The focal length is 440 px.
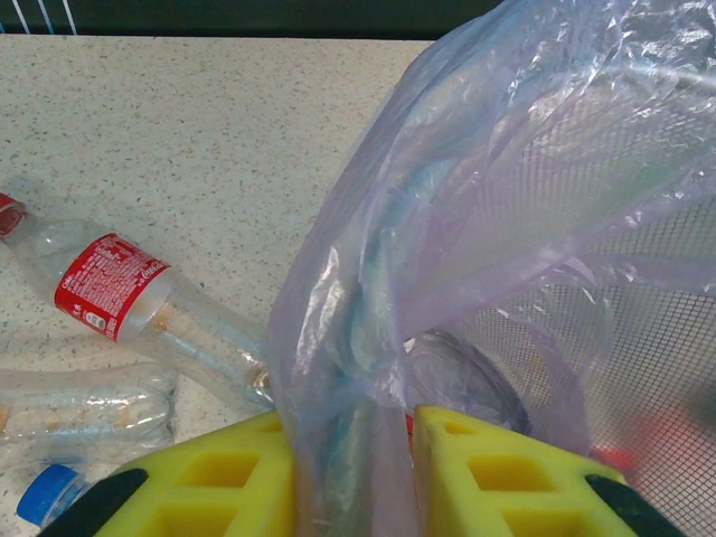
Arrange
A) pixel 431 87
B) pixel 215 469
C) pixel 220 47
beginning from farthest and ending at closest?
pixel 220 47 > pixel 431 87 > pixel 215 469

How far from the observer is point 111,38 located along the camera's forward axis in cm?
41.1

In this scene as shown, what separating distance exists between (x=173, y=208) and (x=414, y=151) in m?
0.322

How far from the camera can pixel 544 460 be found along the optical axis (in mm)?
66

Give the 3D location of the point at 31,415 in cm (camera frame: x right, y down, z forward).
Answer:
(-21.4, 9.7, 28.3)

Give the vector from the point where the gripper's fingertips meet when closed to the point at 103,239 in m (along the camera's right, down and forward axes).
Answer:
(-0.169, -0.053, 0.192)

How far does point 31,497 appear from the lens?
24.3 centimetres

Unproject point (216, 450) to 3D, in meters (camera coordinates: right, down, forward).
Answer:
(-0.023, 0.029, 0.070)

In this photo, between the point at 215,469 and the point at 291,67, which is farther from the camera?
the point at 291,67

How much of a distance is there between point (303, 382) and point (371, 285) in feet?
0.067

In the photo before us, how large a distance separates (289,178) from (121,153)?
0.475 feet

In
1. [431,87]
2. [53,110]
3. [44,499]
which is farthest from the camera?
[53,110]

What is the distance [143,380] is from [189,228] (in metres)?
0.127

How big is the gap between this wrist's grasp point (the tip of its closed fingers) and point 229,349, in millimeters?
258

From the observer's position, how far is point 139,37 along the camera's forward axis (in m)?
0.421

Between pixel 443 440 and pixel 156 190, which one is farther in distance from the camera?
pixel 156 190

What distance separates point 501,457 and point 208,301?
0.303 metres

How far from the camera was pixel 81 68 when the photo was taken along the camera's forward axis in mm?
389

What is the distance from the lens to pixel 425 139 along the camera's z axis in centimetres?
9.4

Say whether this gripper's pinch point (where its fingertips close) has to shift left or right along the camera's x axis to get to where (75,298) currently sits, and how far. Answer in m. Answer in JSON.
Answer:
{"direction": "left", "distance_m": 0.178}

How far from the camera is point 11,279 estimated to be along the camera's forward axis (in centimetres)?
30.9

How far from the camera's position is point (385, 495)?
75 millimetres

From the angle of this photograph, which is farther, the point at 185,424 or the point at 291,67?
the point at 291,67

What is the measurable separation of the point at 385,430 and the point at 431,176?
52 mm

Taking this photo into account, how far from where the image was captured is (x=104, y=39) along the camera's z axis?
408 mm

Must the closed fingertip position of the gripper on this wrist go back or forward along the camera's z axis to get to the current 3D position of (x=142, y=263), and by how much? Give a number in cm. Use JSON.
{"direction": "forward", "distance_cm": 19.3}

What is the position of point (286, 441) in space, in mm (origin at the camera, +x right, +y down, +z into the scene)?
(-12, 29, 72)
